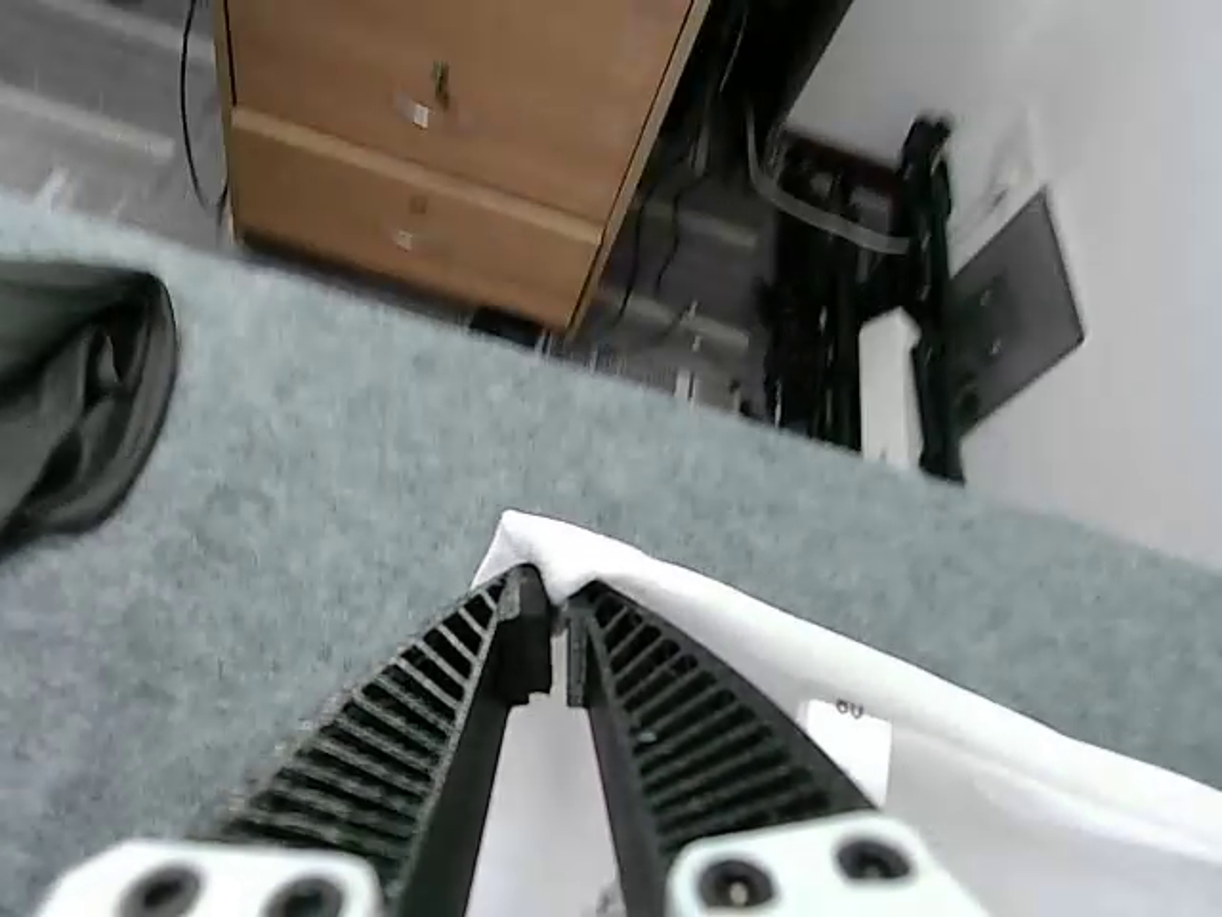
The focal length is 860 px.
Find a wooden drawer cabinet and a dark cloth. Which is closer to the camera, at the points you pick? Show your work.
Wooden drawer cabinet: at (442, 136), depth ≈ 103.7 cm
Dark cloth: at (75, 402), depth ≈ 31.1 cm
Compare the depths: 31.1 < 103.7
Answer: dark cloth
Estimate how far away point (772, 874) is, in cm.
7.2
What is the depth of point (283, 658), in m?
0.304
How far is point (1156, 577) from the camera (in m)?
0.426
